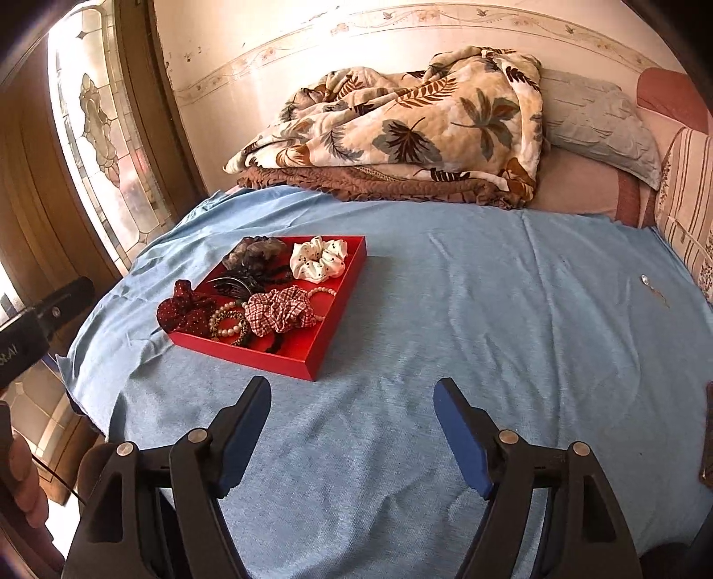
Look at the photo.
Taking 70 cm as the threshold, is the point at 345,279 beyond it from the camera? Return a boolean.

False

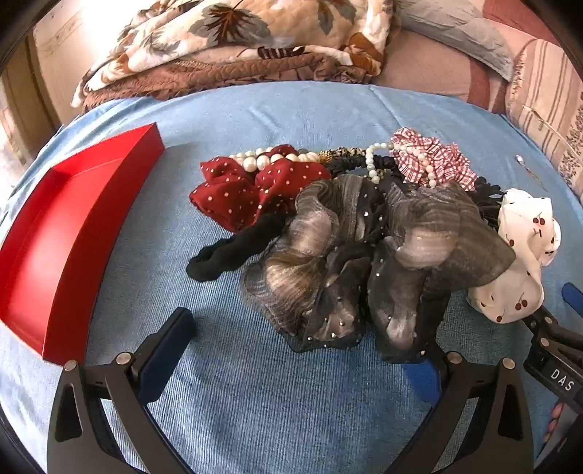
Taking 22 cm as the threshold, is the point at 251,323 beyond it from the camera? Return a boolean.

False

